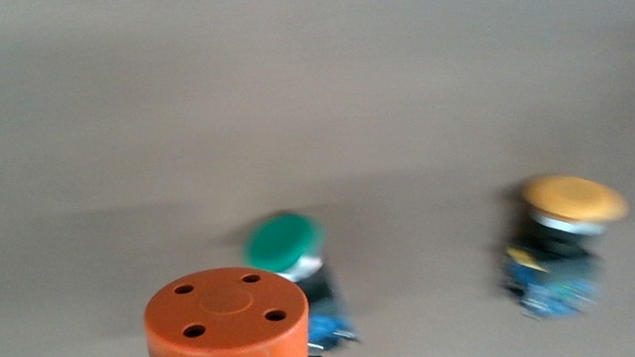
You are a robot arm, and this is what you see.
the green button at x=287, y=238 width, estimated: 0.040 metres
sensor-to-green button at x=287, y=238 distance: 0.226 metres
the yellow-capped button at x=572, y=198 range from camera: 0.233 metres
